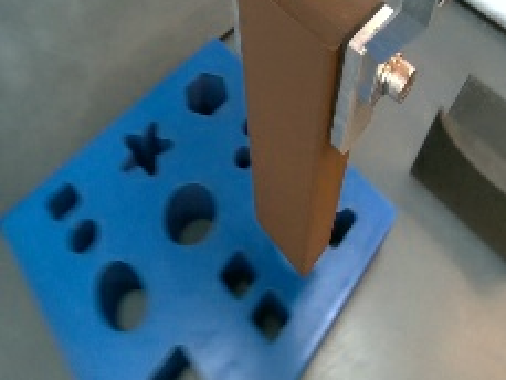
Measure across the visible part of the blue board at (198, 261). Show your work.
True size ≈ 22.3 cm
Edge pixels: (94, 140), (297, 376)
Size in the image = √((297 - 94)² + (376 - 140)²) = 311 px
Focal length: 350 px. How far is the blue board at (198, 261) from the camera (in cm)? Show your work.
Depth = focal length · true size / size in the image = 350 · 22.3 / 311 = 25.1 cm
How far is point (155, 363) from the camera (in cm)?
22.7
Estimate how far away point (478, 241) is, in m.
0.322
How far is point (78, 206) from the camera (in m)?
0.276
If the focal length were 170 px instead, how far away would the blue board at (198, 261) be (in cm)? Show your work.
Depth = focal length · true size / size in the image = 170 · 22.3 / 311 = 12.2 cm
